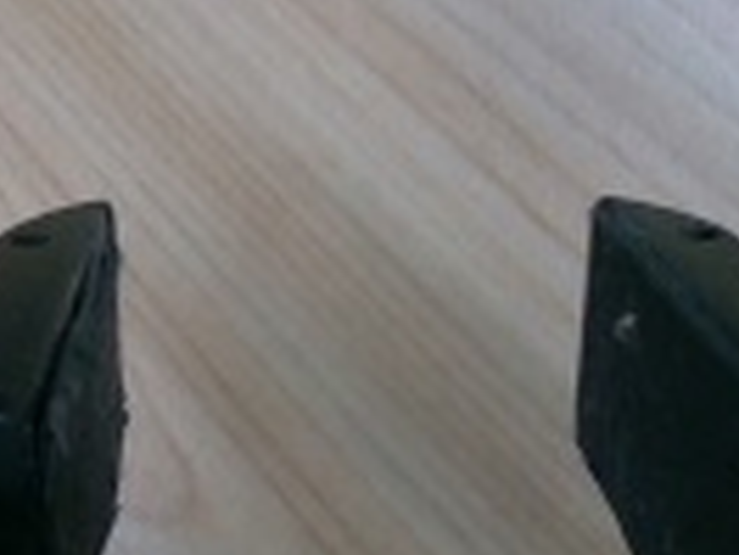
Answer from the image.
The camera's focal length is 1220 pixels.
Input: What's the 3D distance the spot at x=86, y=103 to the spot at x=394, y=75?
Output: 0.038 metres
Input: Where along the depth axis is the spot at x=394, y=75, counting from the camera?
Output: 0.149 metres
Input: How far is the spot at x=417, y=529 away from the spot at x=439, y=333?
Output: 0.024 metres
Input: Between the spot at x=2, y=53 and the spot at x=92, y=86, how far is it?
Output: 0.012 metres
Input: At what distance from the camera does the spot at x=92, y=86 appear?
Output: 0.146 metres
